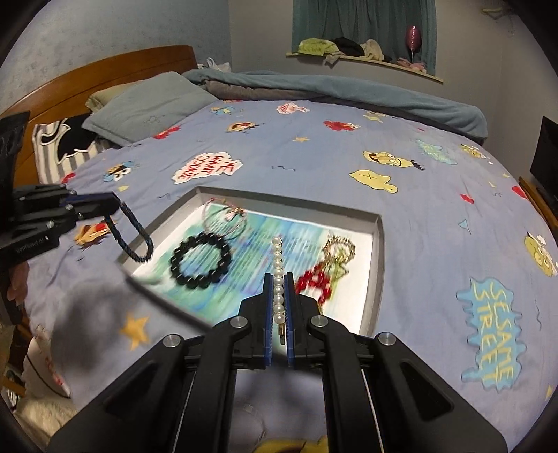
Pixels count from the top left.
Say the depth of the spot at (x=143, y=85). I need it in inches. 31.5 in
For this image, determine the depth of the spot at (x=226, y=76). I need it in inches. 41.3 in
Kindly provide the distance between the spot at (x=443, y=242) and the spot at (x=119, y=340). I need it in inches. 17.6 in
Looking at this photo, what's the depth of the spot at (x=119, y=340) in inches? 6.9 in
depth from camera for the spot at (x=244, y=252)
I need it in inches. 10.4 in
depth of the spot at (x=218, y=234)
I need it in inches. 11.2 in
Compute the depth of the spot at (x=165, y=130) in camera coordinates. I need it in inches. 28.2 in
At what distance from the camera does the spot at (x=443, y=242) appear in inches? 9.6 in
